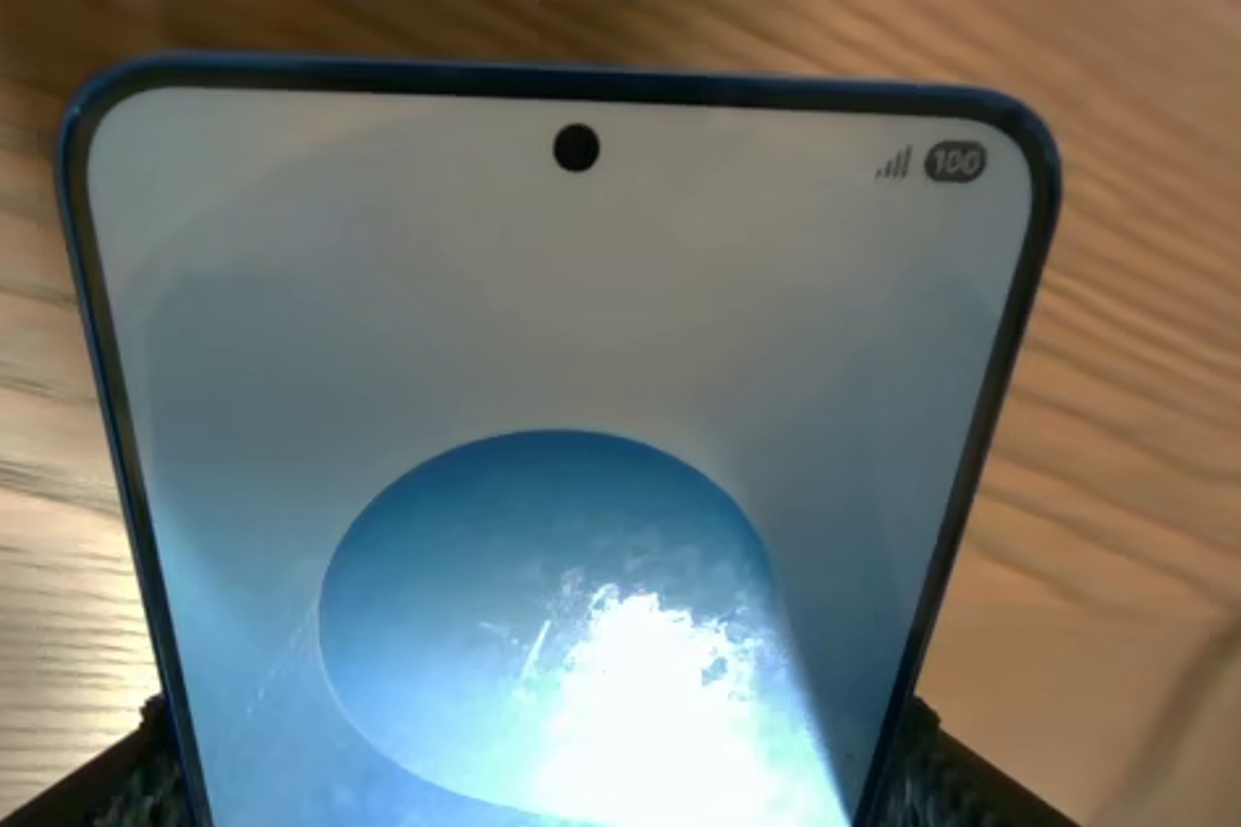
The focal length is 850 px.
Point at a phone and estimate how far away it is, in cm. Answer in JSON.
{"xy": [553, 331], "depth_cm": 6.7}
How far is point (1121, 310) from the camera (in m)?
0.221
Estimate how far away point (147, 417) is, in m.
0.070
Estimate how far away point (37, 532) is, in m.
0.139
